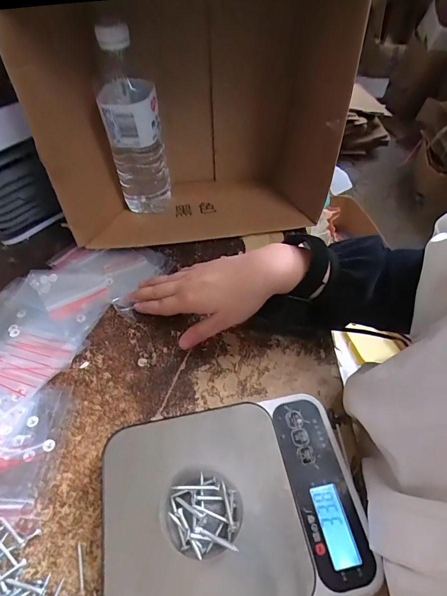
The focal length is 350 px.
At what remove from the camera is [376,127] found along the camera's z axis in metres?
2.172

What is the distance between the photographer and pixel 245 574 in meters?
0.237

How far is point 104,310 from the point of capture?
407 millimetres

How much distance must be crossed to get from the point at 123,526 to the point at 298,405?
0.167 m

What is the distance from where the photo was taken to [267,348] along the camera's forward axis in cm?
38.0

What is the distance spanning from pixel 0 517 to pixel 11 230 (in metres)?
0.335

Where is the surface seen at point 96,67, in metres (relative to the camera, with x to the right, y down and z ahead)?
(-0.134, -0.244, 0.374)

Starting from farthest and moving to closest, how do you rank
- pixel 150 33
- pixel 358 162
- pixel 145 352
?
pixel 358 162 > pixel 150 33 > pixel 145 352

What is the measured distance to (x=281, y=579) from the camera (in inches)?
9.24

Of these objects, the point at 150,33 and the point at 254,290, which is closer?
the point at 254,290

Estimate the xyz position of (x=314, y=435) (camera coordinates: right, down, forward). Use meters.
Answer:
(0.079, 0.119, 0.304)

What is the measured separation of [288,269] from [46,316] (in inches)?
10.59

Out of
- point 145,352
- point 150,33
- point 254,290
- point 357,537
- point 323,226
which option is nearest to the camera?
point 357,537

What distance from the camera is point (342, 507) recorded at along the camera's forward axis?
0.273 meters

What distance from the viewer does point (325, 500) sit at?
0.907 feet

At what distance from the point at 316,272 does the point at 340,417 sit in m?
0.139

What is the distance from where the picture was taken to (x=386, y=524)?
0.221m

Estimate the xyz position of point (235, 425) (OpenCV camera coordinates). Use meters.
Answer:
(0.010, 0.105, 0.292)

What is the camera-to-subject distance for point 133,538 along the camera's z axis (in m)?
0.246

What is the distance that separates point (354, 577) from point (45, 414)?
28.7 centimetres

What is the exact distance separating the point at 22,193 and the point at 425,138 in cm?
198.2

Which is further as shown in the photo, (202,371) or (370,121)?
(370,121)

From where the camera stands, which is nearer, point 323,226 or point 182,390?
point 182,390
